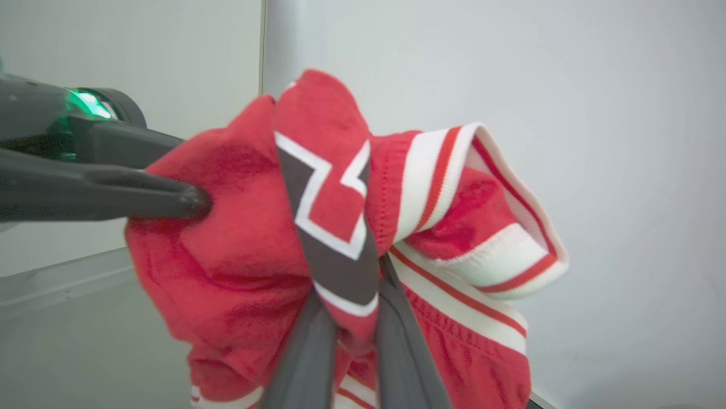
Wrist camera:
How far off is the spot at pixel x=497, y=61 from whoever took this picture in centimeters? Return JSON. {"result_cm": 41}
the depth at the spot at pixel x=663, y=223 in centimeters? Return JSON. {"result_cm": 34}
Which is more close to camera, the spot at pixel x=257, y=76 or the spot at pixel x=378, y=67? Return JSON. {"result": "spot at pixel x=378, y=67"}
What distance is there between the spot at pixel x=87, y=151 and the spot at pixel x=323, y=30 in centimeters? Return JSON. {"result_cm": 60}
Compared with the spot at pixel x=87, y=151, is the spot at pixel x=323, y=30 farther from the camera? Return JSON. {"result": true}
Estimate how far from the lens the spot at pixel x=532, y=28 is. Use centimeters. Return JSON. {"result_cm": 37}
